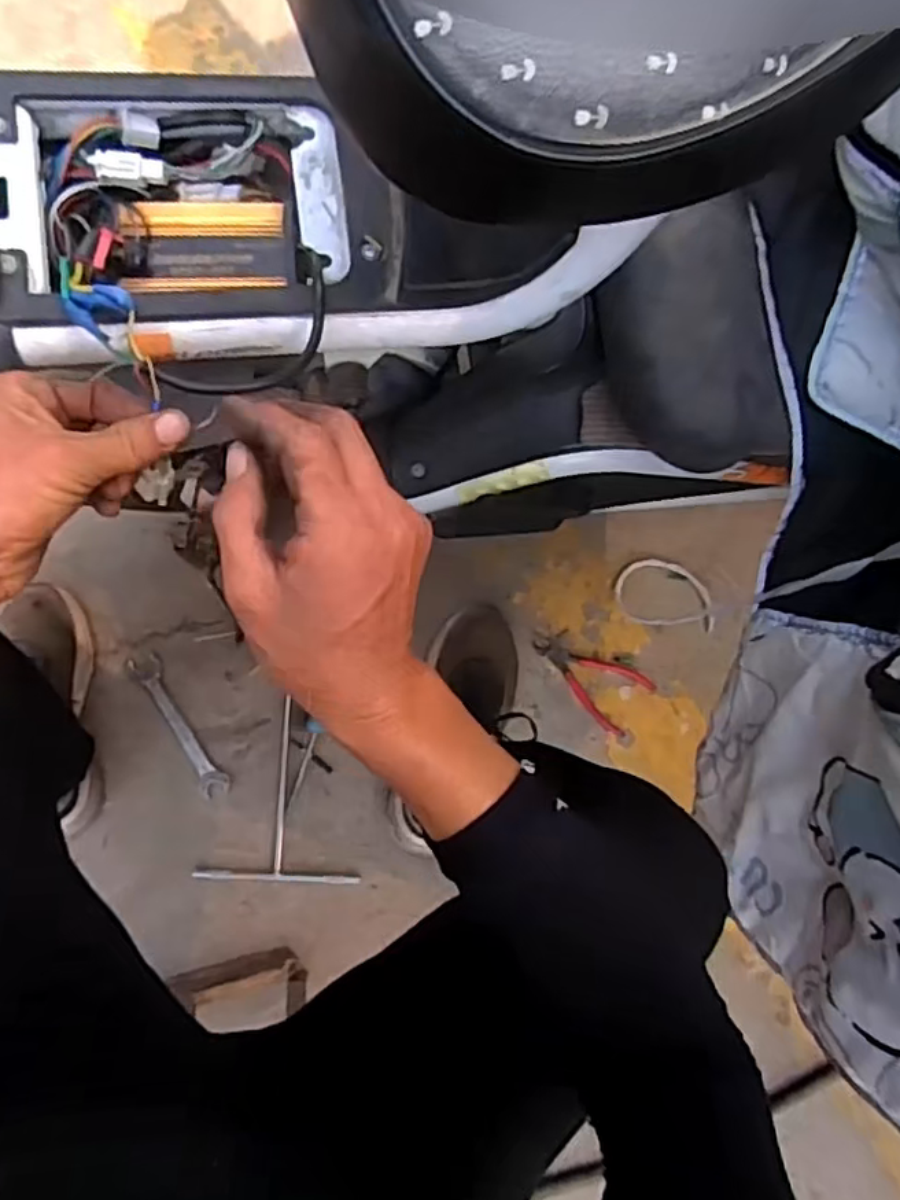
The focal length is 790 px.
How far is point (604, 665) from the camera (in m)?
0.97
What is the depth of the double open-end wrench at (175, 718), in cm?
95.5
